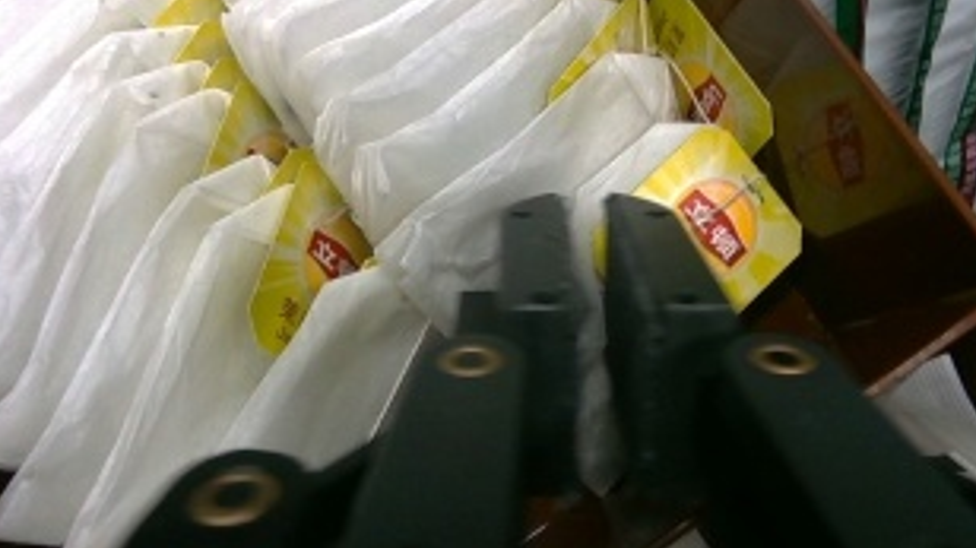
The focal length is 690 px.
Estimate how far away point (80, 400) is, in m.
0.089
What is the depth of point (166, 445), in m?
0.091
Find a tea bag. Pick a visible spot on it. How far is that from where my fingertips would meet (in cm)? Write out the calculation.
Where the fingertips would meet: at (597, 285), depth ~ 11.2 cm
Tea bag: at (99, 375), depth ~ 9.0 cm
Forward = object depth - fingertip depth = 9.0 - 11.2 = -2.2 cm
Right of the fingertips ~ -6.7 cm
Down from the fingertips ~ 1.1 cm
Distance = sqrt(forward**2 + right**2 + down**2) = sqrt((-2.2)**2 + (-6.7)**2 + 1.1**2) = 7.1 cm
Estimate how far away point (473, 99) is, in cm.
10.0
